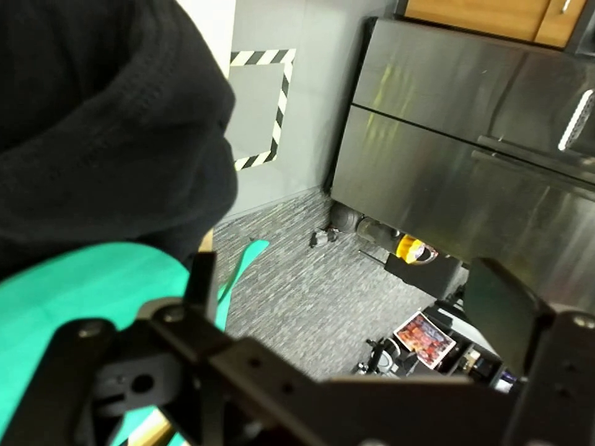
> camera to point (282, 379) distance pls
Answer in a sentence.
I'd say 0.08 metres.
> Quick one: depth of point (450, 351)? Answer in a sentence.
It's about 3.96 metres away.
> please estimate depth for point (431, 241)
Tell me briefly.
Roughly 1.82 metres.
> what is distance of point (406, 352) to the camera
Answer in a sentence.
Point (406, 352) sits about 3.92 metres away.
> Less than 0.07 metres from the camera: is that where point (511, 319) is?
No.
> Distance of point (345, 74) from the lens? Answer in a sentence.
It's roughly 1.81 metres from the lens.
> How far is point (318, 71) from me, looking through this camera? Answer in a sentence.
I'd estimate 1.67 metres.
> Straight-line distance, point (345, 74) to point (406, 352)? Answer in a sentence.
They're about 2.79 metres apart.
